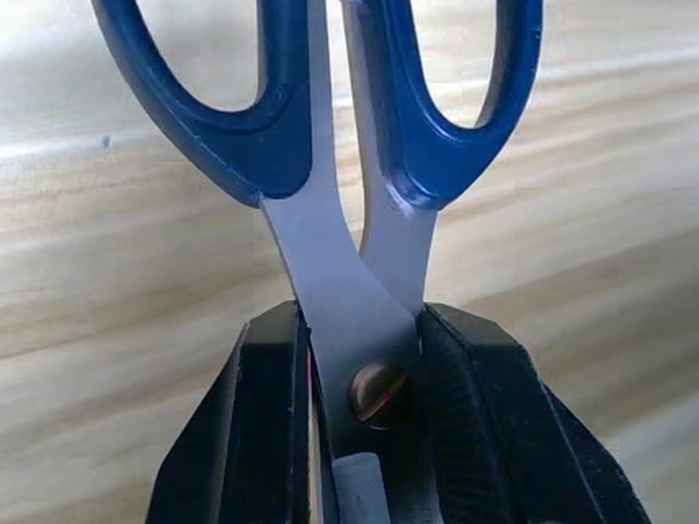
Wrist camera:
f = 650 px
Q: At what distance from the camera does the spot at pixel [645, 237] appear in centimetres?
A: 25.6 centimeters
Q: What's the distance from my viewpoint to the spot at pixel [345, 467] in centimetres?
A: 8.6 centimeters
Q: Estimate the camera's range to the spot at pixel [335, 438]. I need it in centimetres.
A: 8.8 centimeters
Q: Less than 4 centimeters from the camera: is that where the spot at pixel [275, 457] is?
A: No
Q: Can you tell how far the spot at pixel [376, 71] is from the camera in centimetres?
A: 9.9 centimeters
